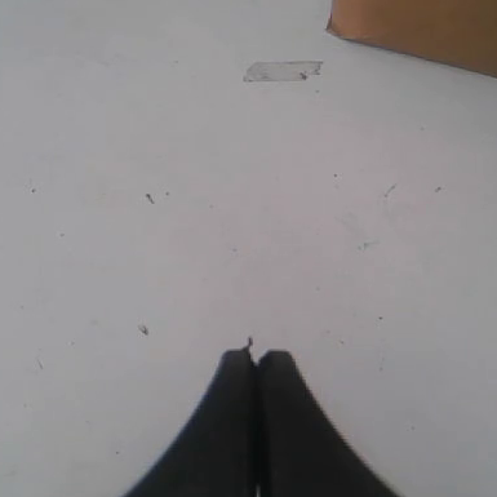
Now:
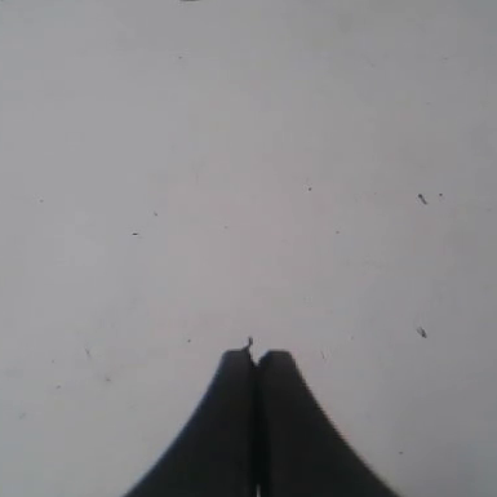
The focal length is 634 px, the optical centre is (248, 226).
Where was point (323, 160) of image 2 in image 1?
[50, 160]
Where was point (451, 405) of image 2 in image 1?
[168, 399]
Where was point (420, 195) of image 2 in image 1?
[147, 195]
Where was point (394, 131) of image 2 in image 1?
[124, 131]
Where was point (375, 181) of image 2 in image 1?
[103, 181]
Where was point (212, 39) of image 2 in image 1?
out of view
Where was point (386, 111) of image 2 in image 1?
[117, 111]
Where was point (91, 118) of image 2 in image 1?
out of view
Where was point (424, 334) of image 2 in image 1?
[145, 331]
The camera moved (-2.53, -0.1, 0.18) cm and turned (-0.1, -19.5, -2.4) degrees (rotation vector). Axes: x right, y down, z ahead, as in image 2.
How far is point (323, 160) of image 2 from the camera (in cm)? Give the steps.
In image 1: (50, 160)
Lens distortion: small
Without the rotation = (50, 160) rotated by (0.1, 19.5, 2.4) degrees = (275, 158)
Parallax in x = 275 − 323 = -48 px
Pixels from centre = 275 − 248 = 27 px
Depth = (focal length × move right − pixels from centre × move ahead) / parallax = (634 × (-2.53) − 27 × 0.18) / (-48) = (-1604.02 − 4.86) / (-48) = -1608.88 / (-48) = 33.5 cm
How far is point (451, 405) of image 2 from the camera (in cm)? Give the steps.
In image 1: (168, 399)
Lens distortion: small
Without the rotation = (168, 399) rotated by (0.1, 19.5, 2.4) degrees = (379, 401)
Parallax in x = 379 − 451 = -72 px
Pixels from centre = 379 − 248 = 131 px
Depth = (focal length × move right − pixels from centre × move ahead) / parallax = (634 × (-2.53) − 131 × 0.18) / (-72) = (-1604.02 − 23.58) / (-72) = -1627.6 / (-72) = 22.6 cm
